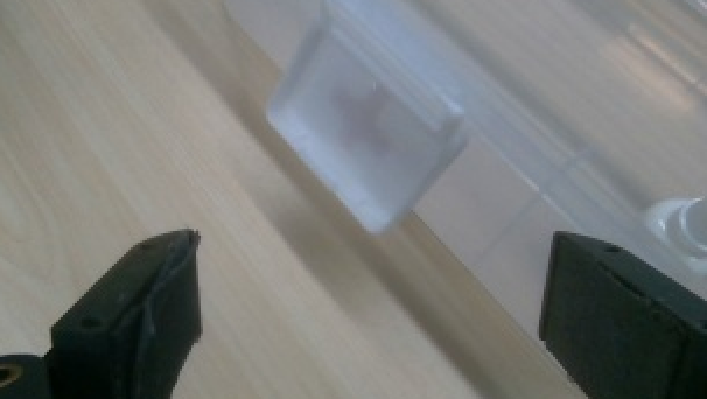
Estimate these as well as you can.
Input: Measure the straight-line distance from the surface at column 570, row 337 to the latch at column 367, row 159.
Output: I'd say 4.1 inches.
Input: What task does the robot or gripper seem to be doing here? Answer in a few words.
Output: Reaching for a clear plastic container
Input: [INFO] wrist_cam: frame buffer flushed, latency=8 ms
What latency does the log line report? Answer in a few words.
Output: 8 ms
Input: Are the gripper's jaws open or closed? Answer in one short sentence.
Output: The gripper's jaws are open.
Input: The surface at column 645, row 50 is how far from the camera?
Output: It's 11.5 inches away.
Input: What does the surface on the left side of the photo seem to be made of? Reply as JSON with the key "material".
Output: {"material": "wood or wood-effect laminate"}
